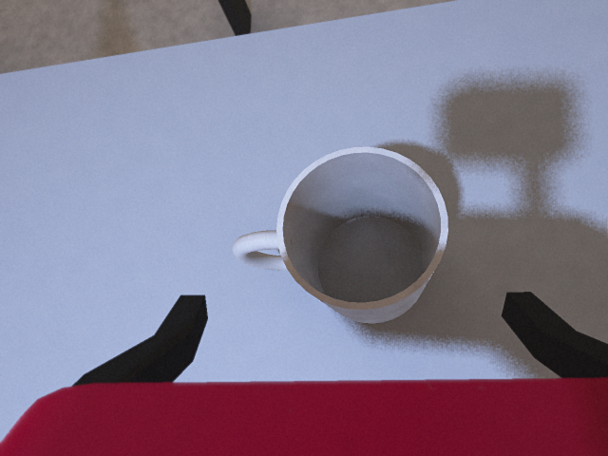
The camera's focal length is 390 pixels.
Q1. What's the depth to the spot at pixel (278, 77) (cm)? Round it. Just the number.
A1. 33

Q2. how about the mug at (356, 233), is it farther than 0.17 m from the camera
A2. Yes.

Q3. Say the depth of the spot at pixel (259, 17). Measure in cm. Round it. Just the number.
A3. 147

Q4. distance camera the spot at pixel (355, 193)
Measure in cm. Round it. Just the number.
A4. 24

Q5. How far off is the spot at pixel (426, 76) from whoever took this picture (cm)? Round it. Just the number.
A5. 30

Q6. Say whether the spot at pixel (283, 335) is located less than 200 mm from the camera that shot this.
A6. No.

